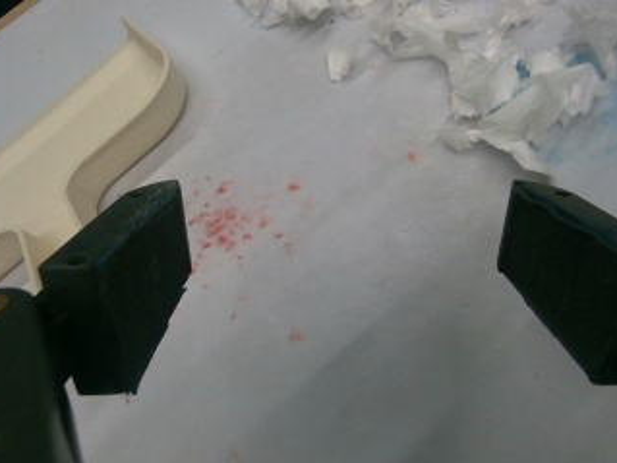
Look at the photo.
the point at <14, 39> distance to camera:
33.1 cm
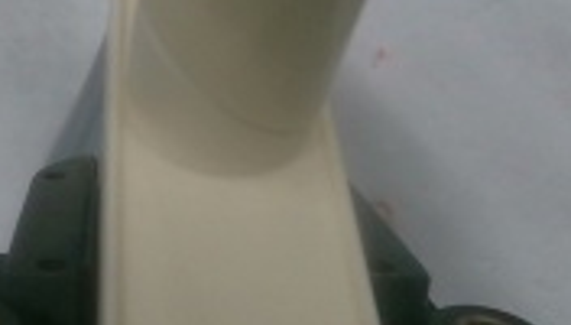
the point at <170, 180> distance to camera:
8.7 cm
